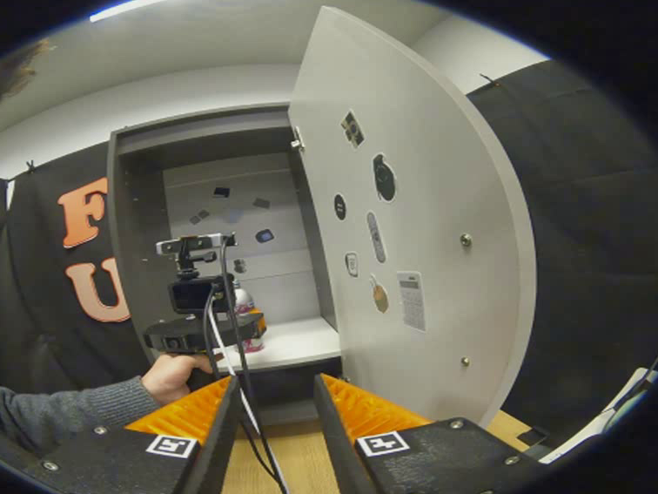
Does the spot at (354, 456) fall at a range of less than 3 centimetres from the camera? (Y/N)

N

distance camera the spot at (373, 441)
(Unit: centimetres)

roughly 6.5 centimetres

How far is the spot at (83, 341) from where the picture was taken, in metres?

roughly 0.650 metres

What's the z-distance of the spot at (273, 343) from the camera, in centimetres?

roughly 62.9 centimetres

